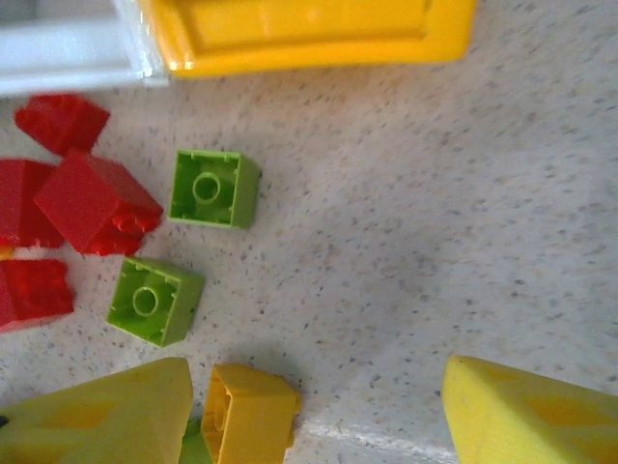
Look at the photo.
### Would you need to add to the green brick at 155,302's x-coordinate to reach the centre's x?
Yes

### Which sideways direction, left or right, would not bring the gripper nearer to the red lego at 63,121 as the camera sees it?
Right

